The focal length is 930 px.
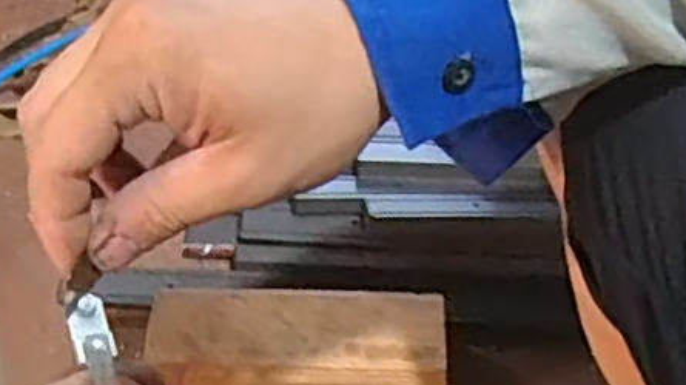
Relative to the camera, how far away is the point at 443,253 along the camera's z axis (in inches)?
32.36

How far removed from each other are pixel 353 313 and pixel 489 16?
0.46 metres

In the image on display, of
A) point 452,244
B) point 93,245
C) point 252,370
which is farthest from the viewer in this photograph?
point 452,244

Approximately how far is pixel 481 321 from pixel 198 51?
0.58m

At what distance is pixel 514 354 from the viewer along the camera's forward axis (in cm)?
81.5

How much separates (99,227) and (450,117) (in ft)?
0.42

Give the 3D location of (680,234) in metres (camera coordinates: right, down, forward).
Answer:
(0.137, 0.017, 0.382)

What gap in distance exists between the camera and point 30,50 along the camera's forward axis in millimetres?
982

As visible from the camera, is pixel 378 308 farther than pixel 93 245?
Yes

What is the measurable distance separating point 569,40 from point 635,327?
0.503ft

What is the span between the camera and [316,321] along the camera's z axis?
736 millimetres

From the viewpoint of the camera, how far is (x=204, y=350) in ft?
2.35

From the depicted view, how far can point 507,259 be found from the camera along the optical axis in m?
0.82

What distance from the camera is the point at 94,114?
0.962 ft

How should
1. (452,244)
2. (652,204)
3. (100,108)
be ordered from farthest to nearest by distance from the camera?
1. (452,244)
2. (652,204)
3. (100,108)

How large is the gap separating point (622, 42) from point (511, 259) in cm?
49.7

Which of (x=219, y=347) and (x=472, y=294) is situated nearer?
(x=219, y=347)

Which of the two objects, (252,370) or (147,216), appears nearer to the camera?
(147,216)

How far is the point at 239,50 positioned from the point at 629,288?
0.21 m

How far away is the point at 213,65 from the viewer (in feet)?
0.95

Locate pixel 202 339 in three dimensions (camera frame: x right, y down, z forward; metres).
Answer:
(-0.110, 0.115, 0.721)

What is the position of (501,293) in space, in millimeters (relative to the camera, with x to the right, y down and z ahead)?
(140, 89, 821)

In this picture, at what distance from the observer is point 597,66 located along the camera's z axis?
342 millimetres
